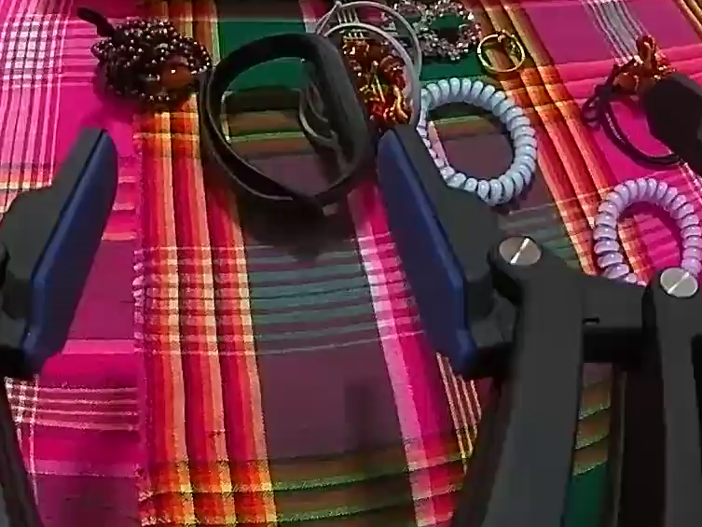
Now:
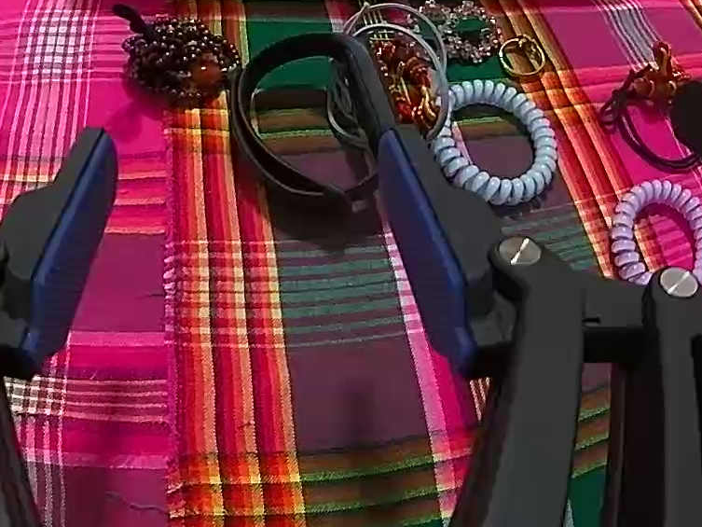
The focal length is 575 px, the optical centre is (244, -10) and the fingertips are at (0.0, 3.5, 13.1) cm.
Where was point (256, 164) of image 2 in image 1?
[225, 169]
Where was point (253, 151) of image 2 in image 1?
[221, 155]
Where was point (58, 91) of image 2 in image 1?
[29, 97]
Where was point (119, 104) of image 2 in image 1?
[90, 108]
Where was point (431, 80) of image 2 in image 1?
[405, 79]
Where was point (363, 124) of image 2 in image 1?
[335, 126]
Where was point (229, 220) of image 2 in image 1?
[199, 226]
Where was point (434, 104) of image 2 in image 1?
[407, 104]
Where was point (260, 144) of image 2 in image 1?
[229, 148]
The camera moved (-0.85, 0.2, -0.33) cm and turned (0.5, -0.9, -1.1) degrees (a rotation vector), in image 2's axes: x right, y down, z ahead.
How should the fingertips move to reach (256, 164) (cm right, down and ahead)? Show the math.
Match in image 1: (225, 169)
Lens distortion: too large to triangulate
Depth by eye: about 17.7 cm
Right of the camera = (x - centre x) * depth / focal length = (256 - 244) * 17.7 / 575 = 0.4 cm
Down from the camera = (y - centre y) * depth / focal length = (164 - (-10)) * 17.7 / 575 = 5.4 cm
Offset = (right, down, depth) - fingertips = (0.4, 5.4, 17.7) - (0.0, 3.5, 13.1) = (0.4, 1.9, 4.6) cm
Would the fingertips close on that exact spot? no
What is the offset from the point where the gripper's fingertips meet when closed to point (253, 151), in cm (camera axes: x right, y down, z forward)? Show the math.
Match in image 1: (221, 155)
Lens distortion: small
Corrected for the turn = (221, 155) rotated by (-0.5, 0.9, 1.1) degrees = (227, 160)
Disparity in x = 227 - 253 = -26 px
Pixels from centre = 227 - 244 = -17 px
Depth = (focal length * move right - pixels from centre * move ahead) / disparity = (575 * (-0.85) - (-17) * (-0.33)) / (-26) = (-488.75 - 5.61) / (-26) = -494.36 / (-26) = 19.0 cm
Right of the camera: about 0.3 cm
Down from the camera: about 5.5 cm
Offset = (right, down, depth) - fingertips = (0.3, 5.5, 19.0) - (0.0, 3.5, 13.1) = (0.3, 2.0, 5.9) cm
Would the fingertips close on that exact spot? no
